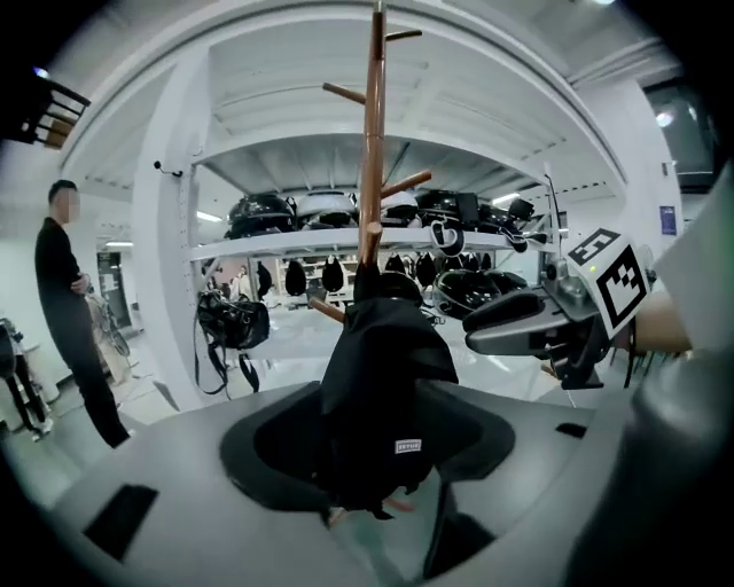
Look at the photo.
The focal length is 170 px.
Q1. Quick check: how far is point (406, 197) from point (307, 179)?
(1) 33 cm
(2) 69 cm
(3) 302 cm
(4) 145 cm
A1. (2) 69 cm

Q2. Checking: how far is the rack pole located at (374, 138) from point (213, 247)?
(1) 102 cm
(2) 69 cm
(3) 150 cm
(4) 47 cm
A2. (2) 69 cm

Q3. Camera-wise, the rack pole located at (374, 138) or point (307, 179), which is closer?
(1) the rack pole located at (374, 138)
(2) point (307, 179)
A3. (1) the rack pole located at (374, 138)

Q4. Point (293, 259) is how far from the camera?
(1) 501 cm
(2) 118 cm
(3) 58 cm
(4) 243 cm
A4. (2) 118 cm

